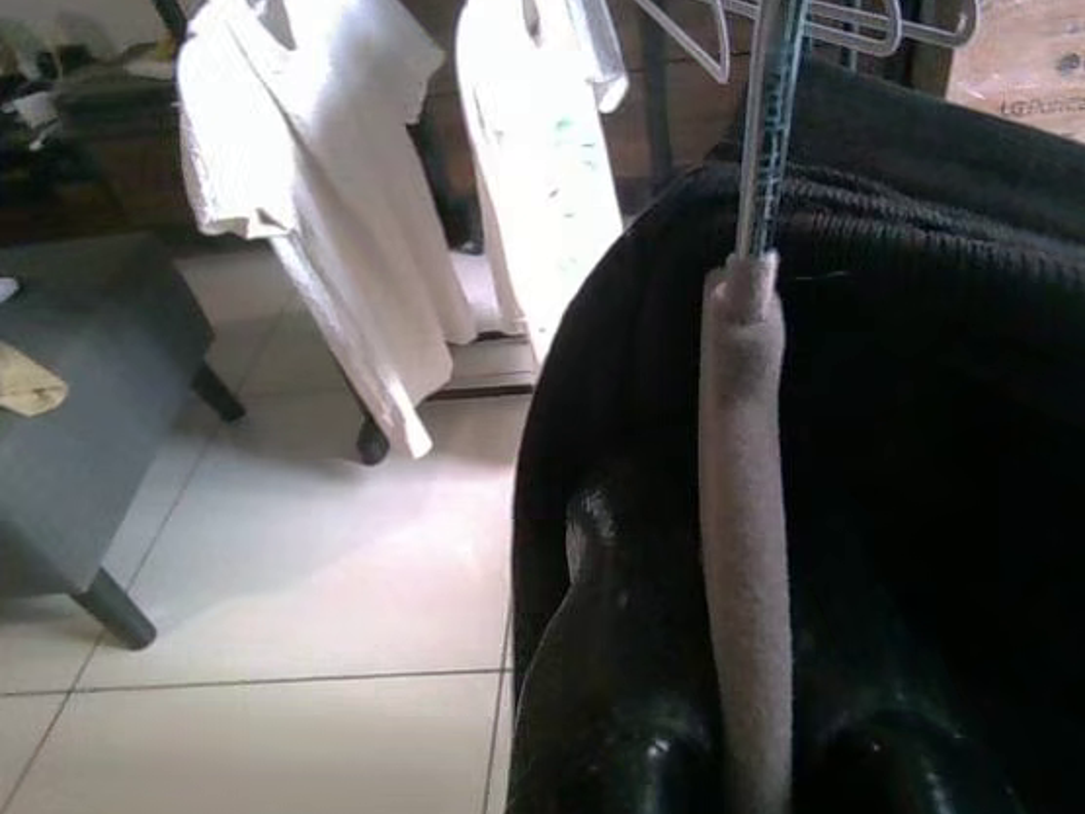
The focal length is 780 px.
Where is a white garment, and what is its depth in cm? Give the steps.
Position in the image: (301, 161)
Edges: (249, 5), (388, 439)
Size in the image = sqrt((388 - 249)^2 + (439 - 5)^2) = 456 px
Physical size: about 50.7 cm
Distance from the camera = focal length * physical size / size in the image = 780 * 50.7 / 456 = 86.7 cm
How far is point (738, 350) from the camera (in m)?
0.060
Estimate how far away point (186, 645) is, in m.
0.985
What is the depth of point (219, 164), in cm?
71.1
